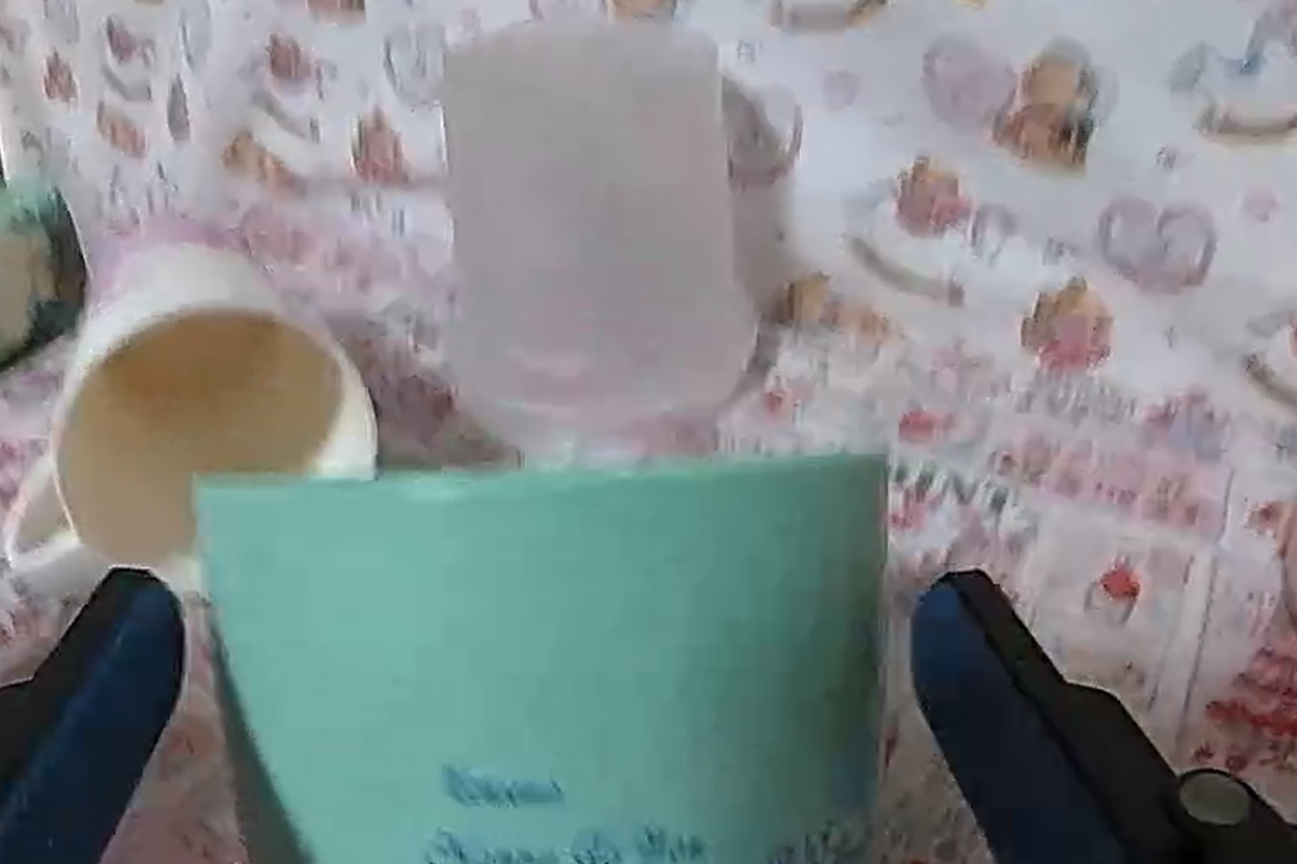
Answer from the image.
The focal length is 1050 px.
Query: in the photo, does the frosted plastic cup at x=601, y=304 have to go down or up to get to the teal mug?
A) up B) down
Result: B
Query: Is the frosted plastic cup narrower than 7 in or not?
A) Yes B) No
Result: A
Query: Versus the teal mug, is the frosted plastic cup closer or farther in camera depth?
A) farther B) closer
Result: A
